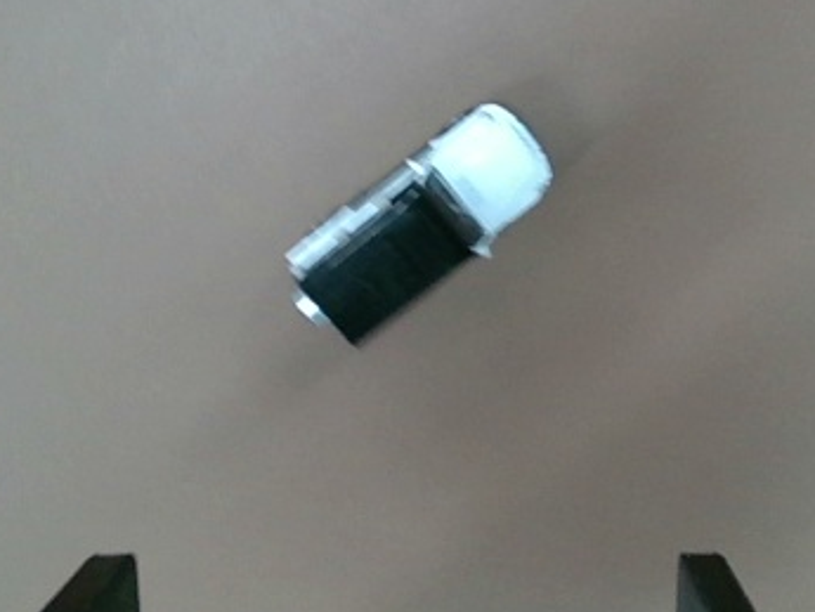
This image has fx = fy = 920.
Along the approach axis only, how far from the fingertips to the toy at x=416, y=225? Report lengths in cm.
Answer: 23.9cm.
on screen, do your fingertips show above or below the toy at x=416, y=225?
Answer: Below.
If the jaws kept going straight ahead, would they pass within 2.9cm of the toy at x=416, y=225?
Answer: No.
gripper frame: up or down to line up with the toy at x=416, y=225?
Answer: Up.
